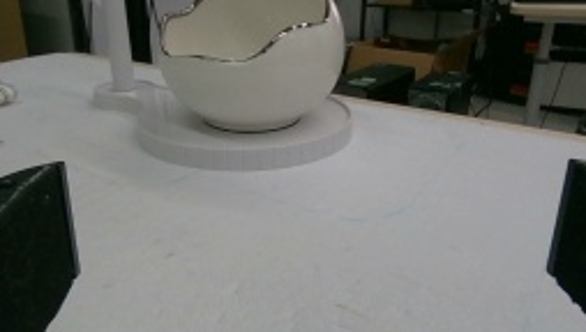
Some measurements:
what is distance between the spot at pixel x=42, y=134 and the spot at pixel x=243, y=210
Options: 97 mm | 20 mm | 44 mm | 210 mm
210 mm
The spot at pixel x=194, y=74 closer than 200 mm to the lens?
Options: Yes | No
No
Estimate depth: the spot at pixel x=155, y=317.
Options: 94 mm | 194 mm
194 mm
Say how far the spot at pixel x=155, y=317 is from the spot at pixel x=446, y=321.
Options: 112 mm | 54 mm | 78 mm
112 mm
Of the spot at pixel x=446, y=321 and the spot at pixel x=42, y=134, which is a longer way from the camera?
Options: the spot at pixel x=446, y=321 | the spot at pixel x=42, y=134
the spot at pixel x=42, y=134
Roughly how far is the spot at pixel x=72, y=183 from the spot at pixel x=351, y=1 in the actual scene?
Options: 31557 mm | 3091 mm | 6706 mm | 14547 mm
3091 mm
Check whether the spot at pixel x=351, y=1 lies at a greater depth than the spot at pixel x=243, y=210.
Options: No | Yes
Yes
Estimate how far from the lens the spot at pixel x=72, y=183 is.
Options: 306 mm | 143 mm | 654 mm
306 mm
